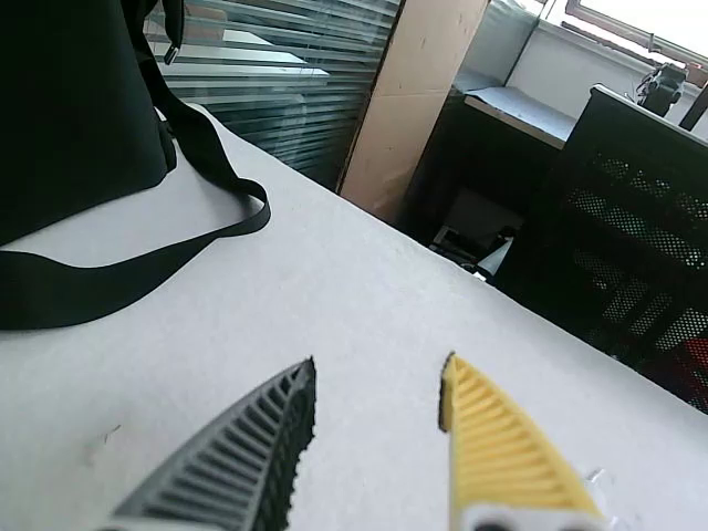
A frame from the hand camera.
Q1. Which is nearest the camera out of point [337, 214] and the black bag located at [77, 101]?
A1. The black bag located at [77, 101]

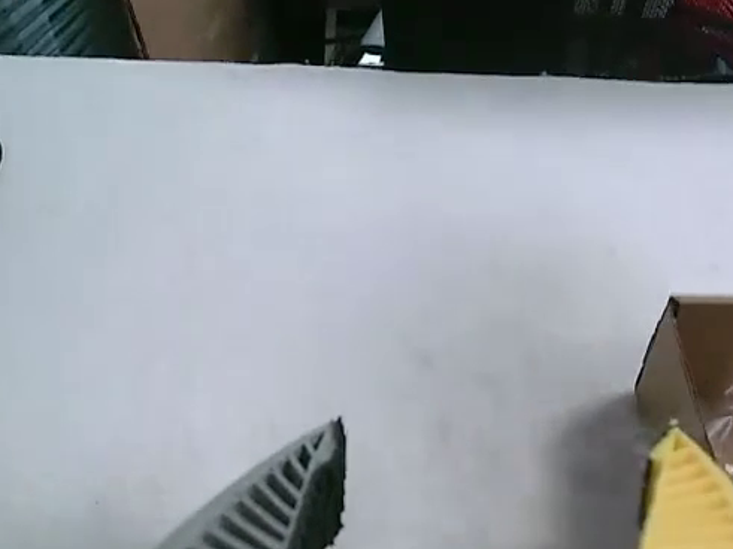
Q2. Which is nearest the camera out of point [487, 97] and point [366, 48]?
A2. Point [487, 97]

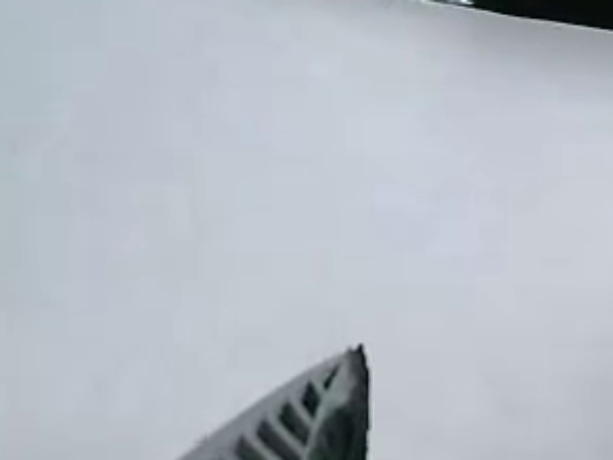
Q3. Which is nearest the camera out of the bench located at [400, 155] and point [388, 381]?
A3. Point [388, 381]

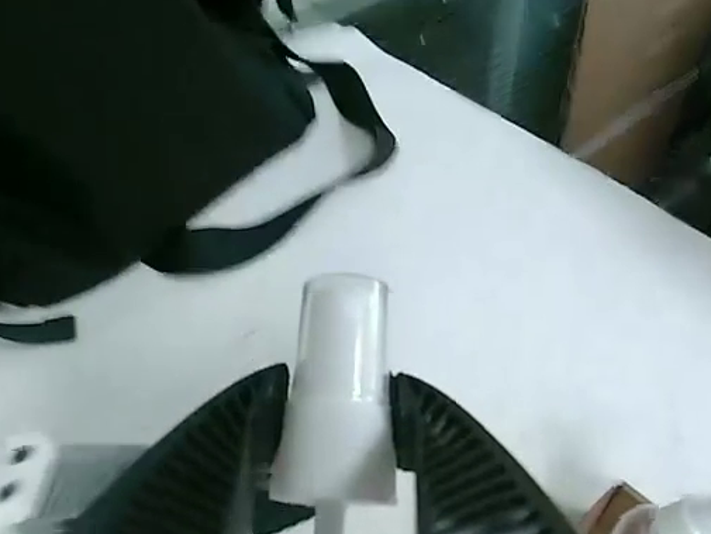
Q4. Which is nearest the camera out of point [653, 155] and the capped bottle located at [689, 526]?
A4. The capped bottle located at [689, 526]

